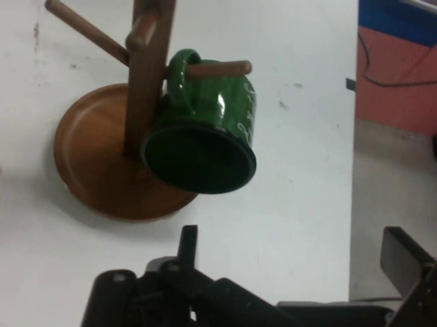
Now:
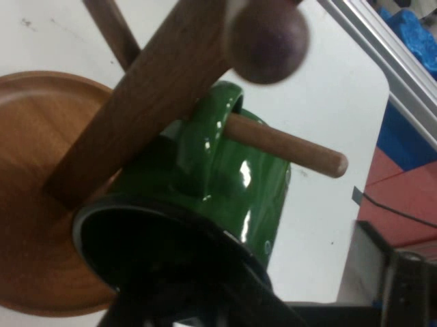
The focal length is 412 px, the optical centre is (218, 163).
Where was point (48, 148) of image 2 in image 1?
[117, 133]
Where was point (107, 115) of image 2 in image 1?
[131, 92]
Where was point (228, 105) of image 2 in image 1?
[183, 61]
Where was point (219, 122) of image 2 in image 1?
[181, 72]
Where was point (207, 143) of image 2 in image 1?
[180, 85]
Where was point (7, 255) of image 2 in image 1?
[119, 196]
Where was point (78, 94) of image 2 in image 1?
[121, 94]
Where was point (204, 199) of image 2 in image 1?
[193, 113]
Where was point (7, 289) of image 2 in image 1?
[126, 213]
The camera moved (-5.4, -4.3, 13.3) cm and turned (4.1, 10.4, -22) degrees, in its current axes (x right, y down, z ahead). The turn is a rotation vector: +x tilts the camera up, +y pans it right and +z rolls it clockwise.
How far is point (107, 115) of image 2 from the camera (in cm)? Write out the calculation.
Same point in image 1: (131, 92)
Lens distortion: small
With the camera's turn undone = (131, 92) rotated by (-4.1, -10.4, 22) degrees = (82, 76)
Parallax in y = 76 − 115 = -39 px
Pixels from centre = 76 − 163 = -87 px
Depth = (focal length × move down − pixels from centre × move ahead) ÷ parallax = (412 × (-4.3) − (-87) × 13.3) ÷ (-39) = (-1771.6 − (-1157.1)) ÷ (-39) = -614.5 ÷ (-39) = 15.8 cm
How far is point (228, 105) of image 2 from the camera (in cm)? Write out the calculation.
Same point in image 1: (183, 61)
Lens distortion: small
With the camera's turn undone = (183, 61) rotated by (-4.1, -10.4, 22) degrees = (145, 69)
Parallax in x = 145 − 228 = -83 px
Pixels from centre = 145 − 218 = -73 px
Depth = (focal length × move right − pixels from centre × move ahead) ÷ parallax = (412 × (-5.4) − (-73) × 13.3) ÷ (-83) = (-2224.8 − (-970.9)) ÷ (-83) = -1253.9 ÷ (-83) = 15.1 cm
